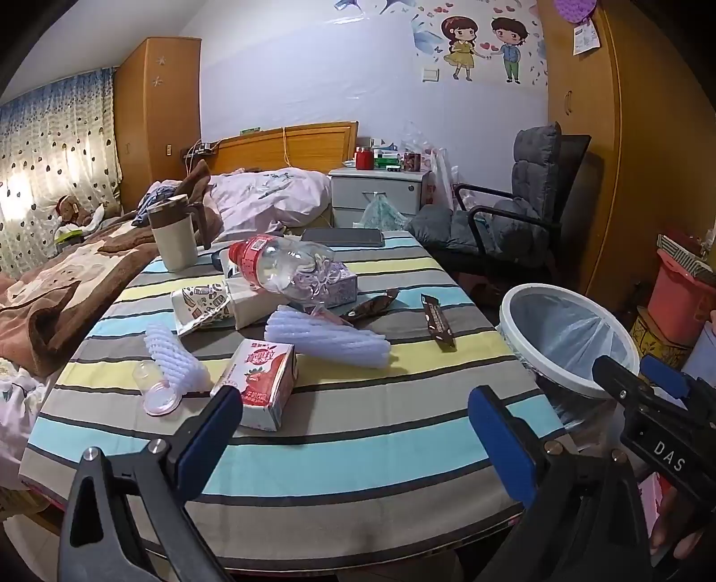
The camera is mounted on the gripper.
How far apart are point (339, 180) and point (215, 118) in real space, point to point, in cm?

150.2 centimeters

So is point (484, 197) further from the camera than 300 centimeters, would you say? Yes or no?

no

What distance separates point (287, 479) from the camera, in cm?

16.0 centimeters

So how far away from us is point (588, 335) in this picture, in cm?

33.7 centimeters

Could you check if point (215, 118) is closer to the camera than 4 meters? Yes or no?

yes

